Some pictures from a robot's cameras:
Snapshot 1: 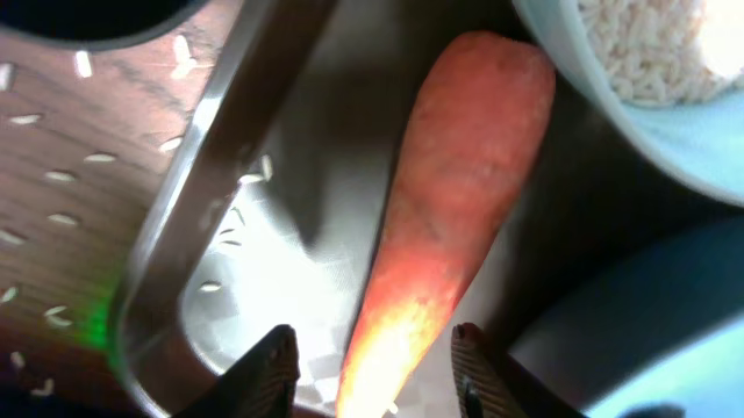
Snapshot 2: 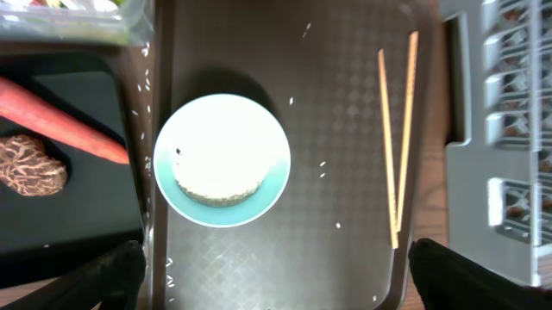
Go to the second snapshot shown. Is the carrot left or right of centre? Left
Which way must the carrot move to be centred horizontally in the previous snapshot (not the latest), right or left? Left
